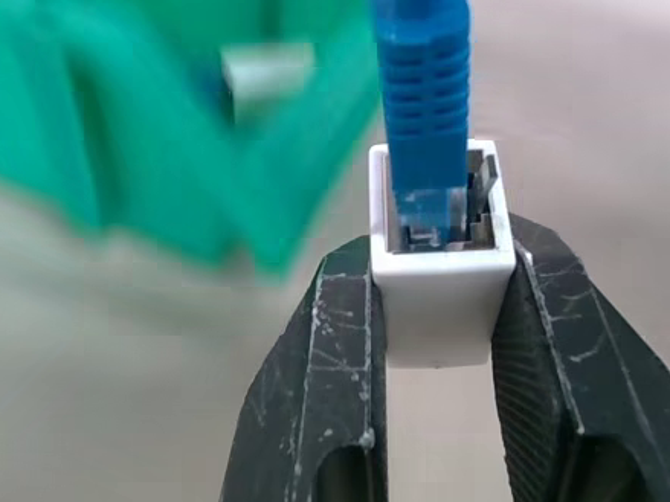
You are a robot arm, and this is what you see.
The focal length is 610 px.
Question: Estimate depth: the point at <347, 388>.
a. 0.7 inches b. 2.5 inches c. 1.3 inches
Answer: b.

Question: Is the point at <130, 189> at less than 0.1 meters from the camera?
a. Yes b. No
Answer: b.

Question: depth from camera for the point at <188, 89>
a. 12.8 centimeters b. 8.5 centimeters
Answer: a.

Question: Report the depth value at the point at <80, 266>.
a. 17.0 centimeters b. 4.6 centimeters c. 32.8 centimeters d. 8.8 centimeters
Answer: a.

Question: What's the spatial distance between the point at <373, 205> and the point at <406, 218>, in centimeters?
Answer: 0.6 centimeters

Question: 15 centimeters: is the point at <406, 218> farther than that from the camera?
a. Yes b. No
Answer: b.

